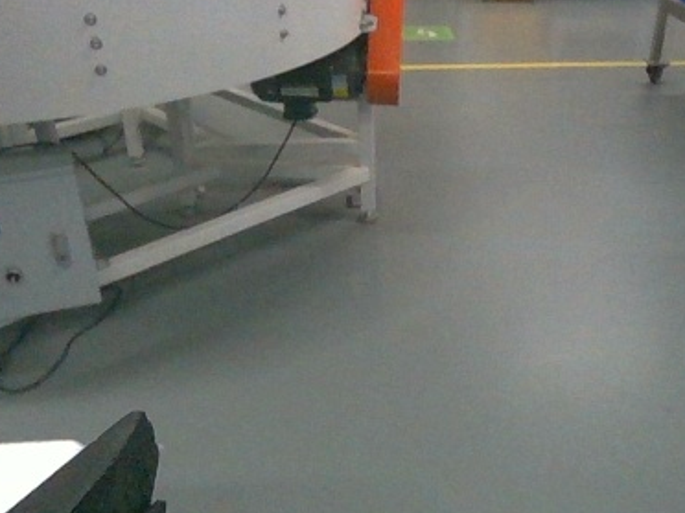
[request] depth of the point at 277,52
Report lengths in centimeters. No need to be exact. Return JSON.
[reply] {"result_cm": 155}
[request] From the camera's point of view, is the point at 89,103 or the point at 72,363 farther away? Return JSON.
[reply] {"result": "point at 72,363"}
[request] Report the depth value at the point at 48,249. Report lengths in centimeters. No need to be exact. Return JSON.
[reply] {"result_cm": 155}
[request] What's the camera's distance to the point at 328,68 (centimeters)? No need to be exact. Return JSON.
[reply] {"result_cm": 188}
